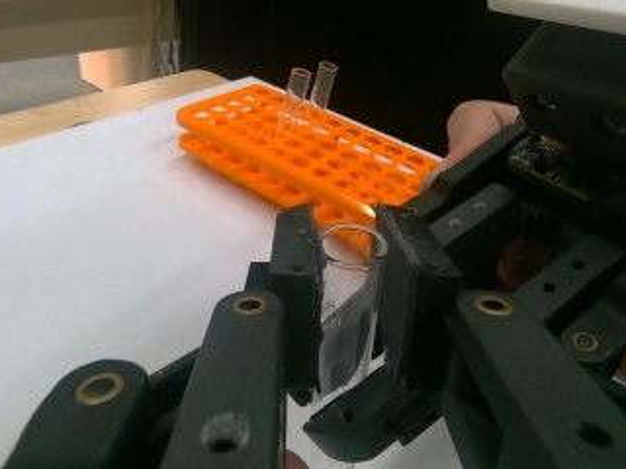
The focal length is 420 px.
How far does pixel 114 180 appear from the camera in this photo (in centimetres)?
36.1

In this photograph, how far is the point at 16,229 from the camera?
293mm

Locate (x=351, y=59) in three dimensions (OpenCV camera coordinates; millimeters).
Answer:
(107, -496, 1199)

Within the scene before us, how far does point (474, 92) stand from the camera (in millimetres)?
1031

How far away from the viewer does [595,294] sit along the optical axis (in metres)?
0.109

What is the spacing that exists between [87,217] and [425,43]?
97.8 cm

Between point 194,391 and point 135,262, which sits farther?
point 135,262

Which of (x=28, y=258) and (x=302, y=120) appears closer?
(x=28, y=258)

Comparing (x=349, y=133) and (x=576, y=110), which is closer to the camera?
(x=576, y=110)

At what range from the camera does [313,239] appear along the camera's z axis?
94mm

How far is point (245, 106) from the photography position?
412mm

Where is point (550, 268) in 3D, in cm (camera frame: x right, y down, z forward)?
(6.2, 0.9, 11.3)

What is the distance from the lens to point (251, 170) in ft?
1.236

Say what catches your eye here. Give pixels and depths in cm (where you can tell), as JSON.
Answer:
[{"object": "clear test tube", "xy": [347, 315]}, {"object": "orange rack", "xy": [317, 161], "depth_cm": 35.2}]

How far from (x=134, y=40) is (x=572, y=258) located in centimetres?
192.1

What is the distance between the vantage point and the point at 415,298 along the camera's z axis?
0.259ft

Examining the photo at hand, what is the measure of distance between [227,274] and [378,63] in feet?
3.321
